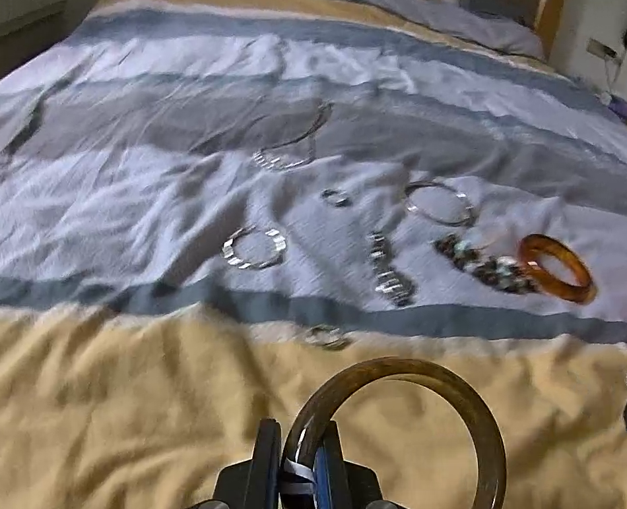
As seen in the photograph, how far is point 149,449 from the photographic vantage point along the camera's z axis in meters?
0.164

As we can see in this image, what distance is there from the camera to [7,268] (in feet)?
0.780

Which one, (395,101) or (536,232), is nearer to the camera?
(536,232)

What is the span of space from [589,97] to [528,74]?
23.2 centimetres

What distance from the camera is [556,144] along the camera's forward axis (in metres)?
0.557

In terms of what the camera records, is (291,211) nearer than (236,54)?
Yes

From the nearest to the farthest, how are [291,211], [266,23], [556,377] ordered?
[556,377] < [291,211] < [266,23]

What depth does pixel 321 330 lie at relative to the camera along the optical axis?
23.1 centimetres

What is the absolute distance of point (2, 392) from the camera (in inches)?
6.73

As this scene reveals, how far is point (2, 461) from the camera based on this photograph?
5.65 inches

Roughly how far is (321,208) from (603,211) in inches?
14.58

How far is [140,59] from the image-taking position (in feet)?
2.132

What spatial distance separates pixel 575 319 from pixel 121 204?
36.8cm

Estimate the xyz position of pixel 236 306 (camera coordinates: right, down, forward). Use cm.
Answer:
(-4.6, 3.1, 23.7)

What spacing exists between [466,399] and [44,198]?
35.6 cm

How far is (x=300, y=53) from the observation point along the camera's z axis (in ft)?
2.312

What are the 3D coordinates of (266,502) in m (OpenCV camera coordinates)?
(-0.009, 0.050, 0.072)
